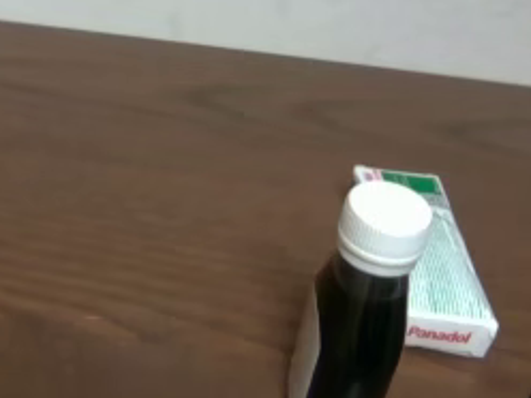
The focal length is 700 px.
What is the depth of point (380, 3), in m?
0.581
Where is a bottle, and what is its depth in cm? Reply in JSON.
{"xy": [350, 345], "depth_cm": 24.7}
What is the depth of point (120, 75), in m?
0.559
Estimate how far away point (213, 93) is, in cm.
54.6
